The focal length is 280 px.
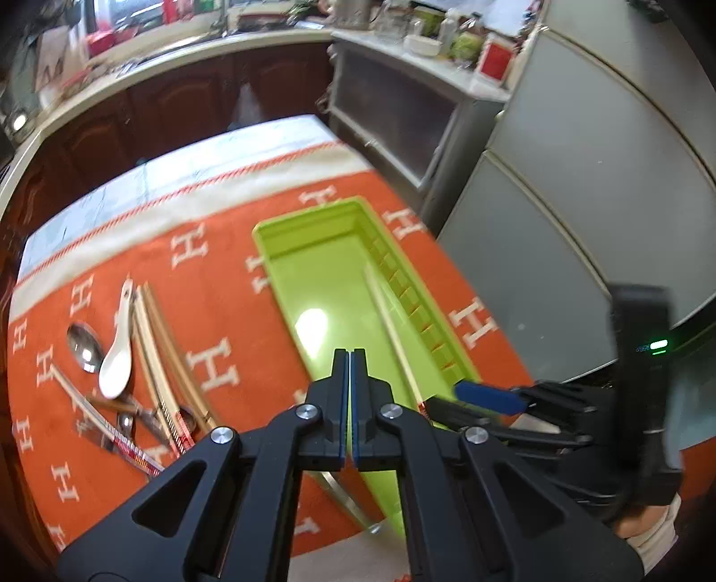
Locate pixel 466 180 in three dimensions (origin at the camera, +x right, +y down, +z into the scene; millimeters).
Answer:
(318, -279, 676)

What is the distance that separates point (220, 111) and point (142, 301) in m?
0.838

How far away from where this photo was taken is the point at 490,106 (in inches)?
18.87

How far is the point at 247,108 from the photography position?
0.780 meters

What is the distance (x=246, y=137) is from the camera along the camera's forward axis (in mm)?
415

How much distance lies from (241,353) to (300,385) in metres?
0.062

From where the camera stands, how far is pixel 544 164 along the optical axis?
409mm

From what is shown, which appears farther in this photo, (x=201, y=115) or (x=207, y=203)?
(x=201, y=115)

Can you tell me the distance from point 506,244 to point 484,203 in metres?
0.111

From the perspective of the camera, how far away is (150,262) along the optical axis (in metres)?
0.263

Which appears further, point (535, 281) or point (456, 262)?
point (456, 262)

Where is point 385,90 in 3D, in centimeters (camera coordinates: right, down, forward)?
(10.2, -56.6, 67.1)

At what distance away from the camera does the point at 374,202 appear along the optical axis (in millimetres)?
354

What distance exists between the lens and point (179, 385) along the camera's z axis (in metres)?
0.204

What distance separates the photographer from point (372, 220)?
0.275 metres

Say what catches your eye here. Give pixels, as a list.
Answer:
- metal spoon (84, 347)
- white ceramic spoon (117, 354)

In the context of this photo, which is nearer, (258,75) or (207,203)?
(207,203)

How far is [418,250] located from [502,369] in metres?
0.169
